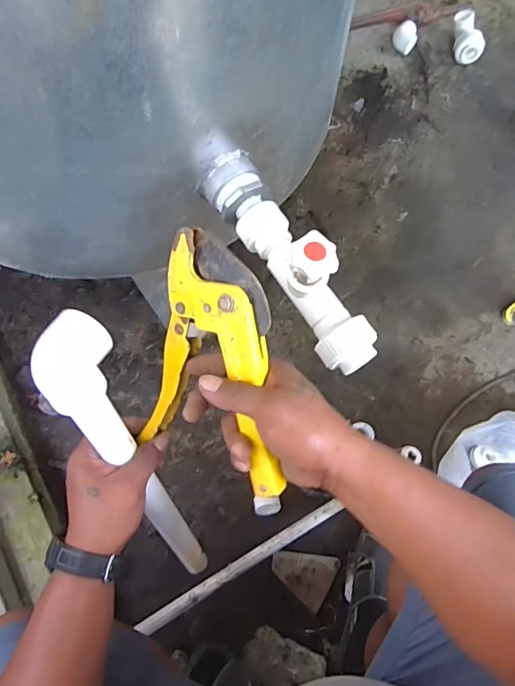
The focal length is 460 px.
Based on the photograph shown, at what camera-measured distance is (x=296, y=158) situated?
0.663m

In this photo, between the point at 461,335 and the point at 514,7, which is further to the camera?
the point at 514,7

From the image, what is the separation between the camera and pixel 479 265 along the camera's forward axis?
0.947 m

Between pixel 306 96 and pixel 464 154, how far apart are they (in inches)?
24.34

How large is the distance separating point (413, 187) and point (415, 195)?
0.017 meters

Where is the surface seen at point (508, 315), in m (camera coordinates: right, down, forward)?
(0.486, -0.054, 0.883)

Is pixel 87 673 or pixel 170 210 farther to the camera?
pixel 170 210

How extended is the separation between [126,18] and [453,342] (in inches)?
30.19

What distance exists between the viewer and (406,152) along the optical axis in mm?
1008

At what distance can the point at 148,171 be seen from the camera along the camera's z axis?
1.604ft

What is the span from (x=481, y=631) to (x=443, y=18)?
129.3 cm

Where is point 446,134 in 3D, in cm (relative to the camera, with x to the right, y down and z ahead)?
(42.4, -46.7, 102.3)

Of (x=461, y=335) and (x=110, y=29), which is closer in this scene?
(x=110, y=29)

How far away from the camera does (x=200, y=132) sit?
0.468 m

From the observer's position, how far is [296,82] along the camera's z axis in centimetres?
51.4

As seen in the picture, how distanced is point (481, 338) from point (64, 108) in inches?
31.72

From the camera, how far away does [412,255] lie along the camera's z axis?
3.111 feet

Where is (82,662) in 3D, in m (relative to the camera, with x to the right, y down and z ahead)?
(-0.146, 0.266, 0.381)

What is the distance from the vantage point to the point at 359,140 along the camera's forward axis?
1.019m

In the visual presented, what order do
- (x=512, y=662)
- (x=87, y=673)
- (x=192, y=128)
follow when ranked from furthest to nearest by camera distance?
(x=192, y=128), (x=87, y=673), (x=512, y=662)

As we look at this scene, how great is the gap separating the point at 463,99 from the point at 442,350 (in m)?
0.616

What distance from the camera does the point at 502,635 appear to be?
0.297 meters

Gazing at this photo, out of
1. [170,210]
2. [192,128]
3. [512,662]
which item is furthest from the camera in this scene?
[170,210]
